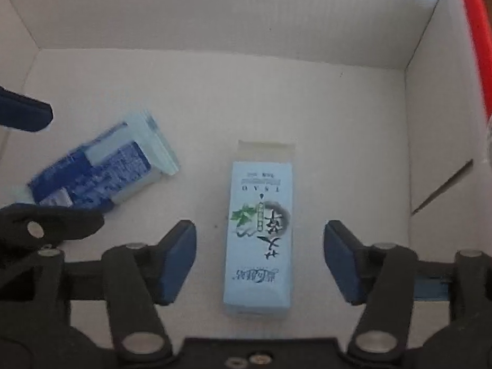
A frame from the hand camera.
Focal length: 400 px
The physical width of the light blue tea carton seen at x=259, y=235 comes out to 29 mm.
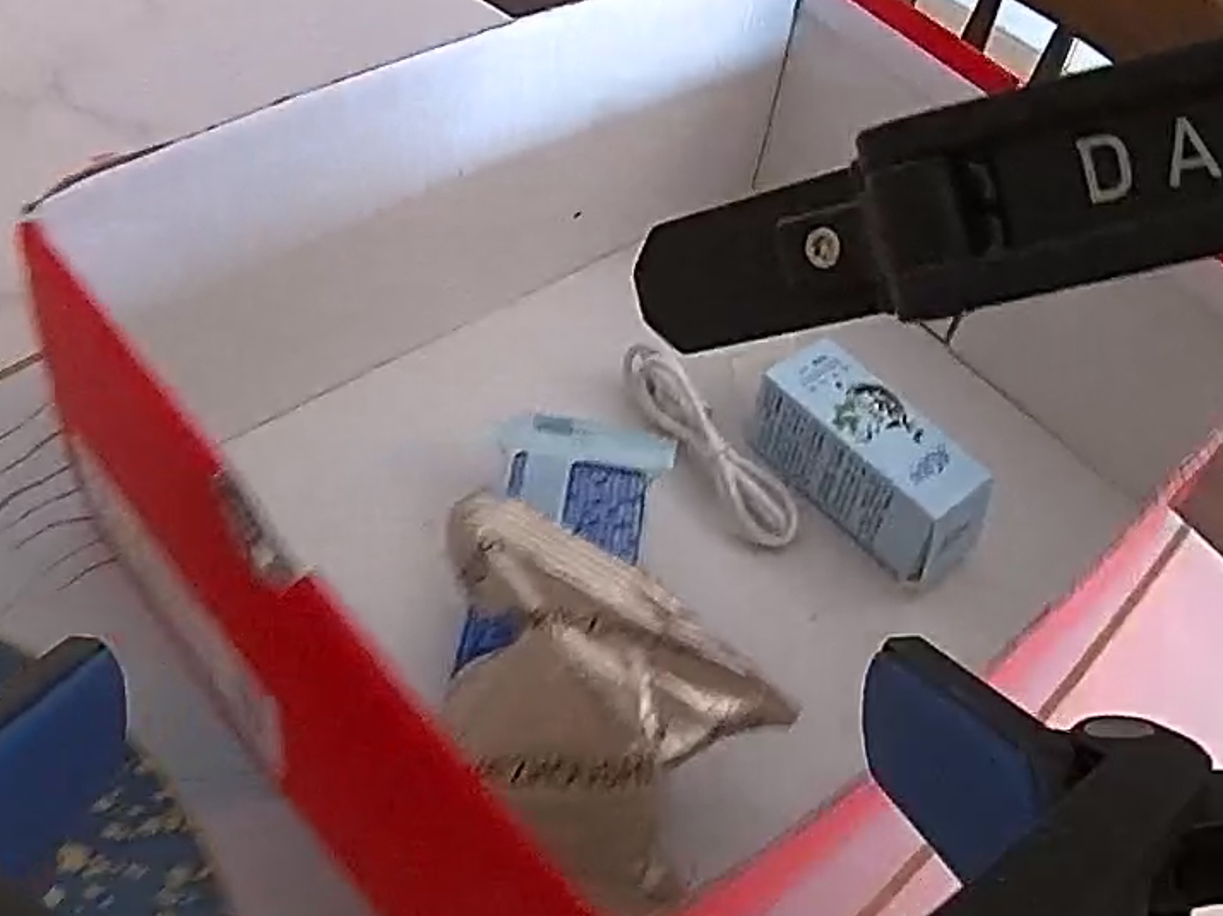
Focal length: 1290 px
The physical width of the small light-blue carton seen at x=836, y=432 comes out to 39 mm.
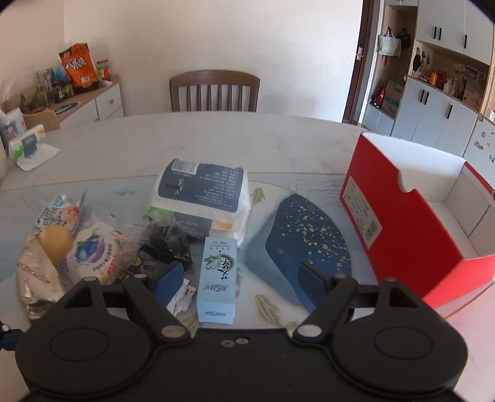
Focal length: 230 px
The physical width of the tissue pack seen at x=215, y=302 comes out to 30 mm.
